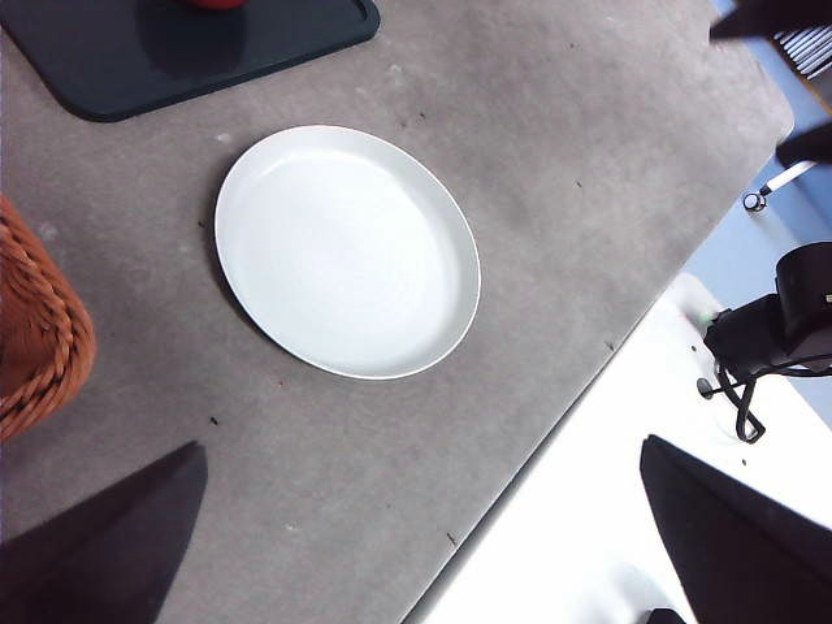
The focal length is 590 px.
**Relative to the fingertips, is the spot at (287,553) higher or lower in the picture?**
lower

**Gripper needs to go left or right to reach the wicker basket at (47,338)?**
left

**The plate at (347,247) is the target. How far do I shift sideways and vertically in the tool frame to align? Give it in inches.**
2.2 in to the left; 1.1 in down

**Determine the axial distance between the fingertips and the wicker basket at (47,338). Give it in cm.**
12.9 cm

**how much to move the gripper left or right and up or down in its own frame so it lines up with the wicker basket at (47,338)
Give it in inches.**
6.4 in to the left; 1.1 in down

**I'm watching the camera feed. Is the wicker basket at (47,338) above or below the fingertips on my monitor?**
above

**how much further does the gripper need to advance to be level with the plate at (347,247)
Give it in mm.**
290 mm

